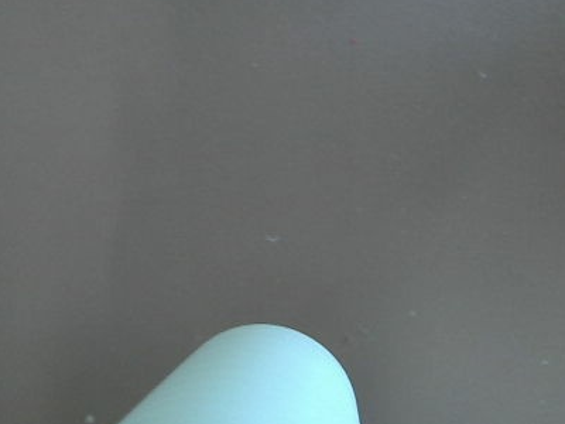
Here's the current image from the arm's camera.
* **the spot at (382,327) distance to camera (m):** 0.228
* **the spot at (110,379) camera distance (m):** 0.242
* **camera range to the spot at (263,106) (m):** 0.227
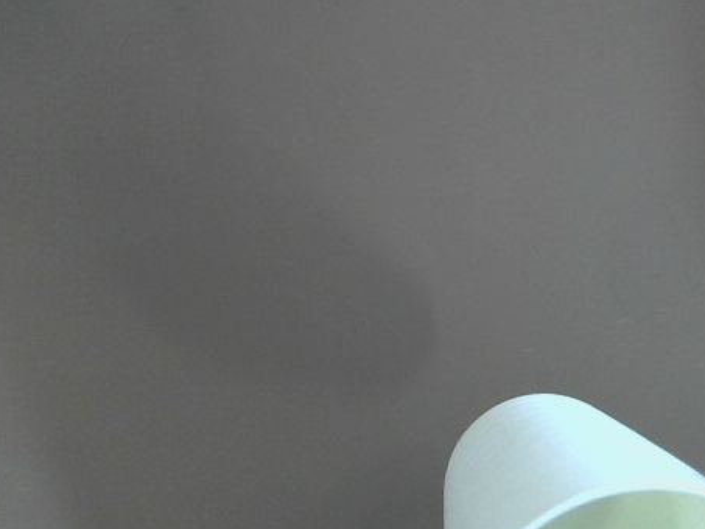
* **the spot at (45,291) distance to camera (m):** 0.297
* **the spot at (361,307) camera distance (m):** 0.292
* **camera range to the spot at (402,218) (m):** 0.286
